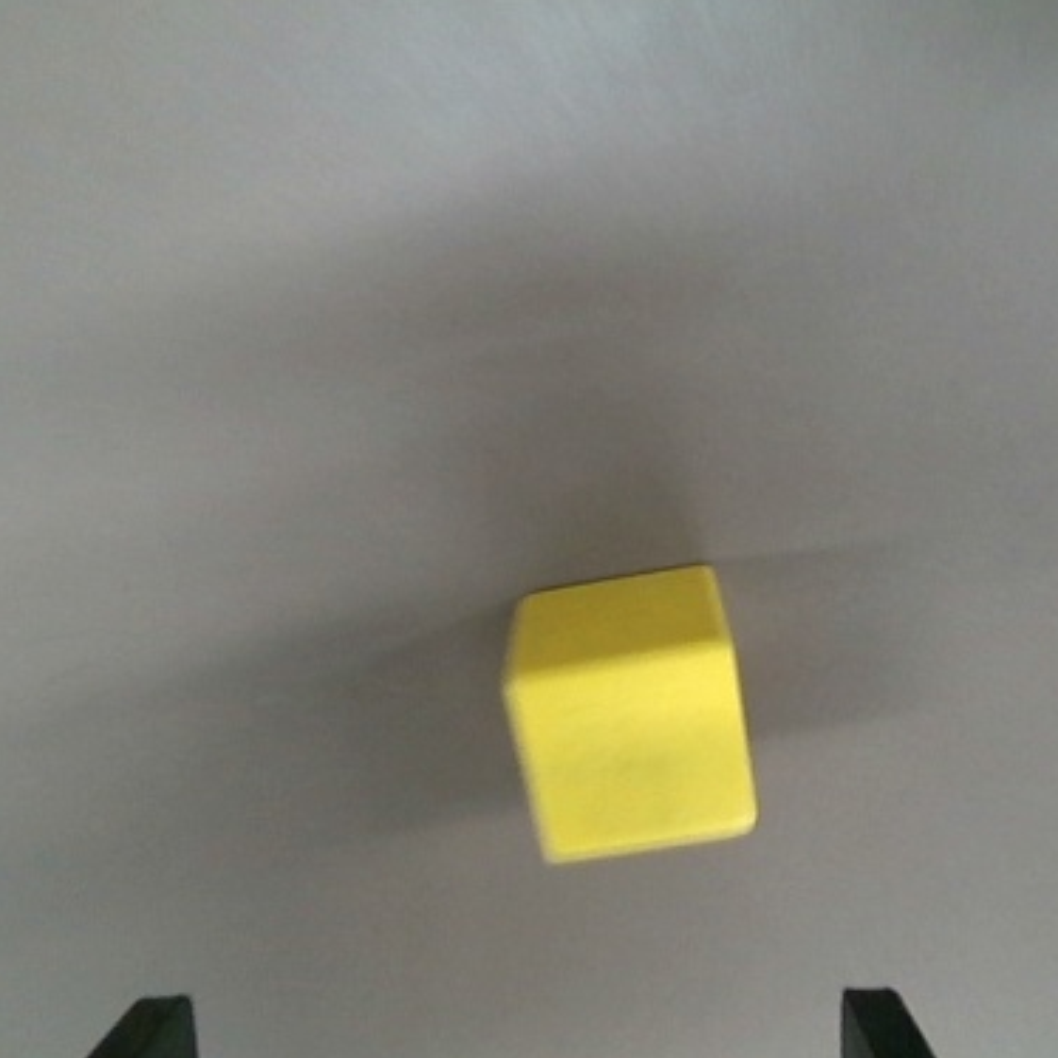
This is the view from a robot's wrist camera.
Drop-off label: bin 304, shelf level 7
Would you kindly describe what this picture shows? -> A yellow block sits on a plain grey surface, with the tips of two dark gripper fingers visible at the bottom edge.
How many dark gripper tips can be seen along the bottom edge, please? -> Two gripper tips
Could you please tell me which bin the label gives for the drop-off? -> The label gives bin 304.
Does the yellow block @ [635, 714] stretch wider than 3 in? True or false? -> false
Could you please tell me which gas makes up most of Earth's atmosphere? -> Nitrogen
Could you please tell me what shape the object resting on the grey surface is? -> It is shaped like a cube with slightly rounded edges.
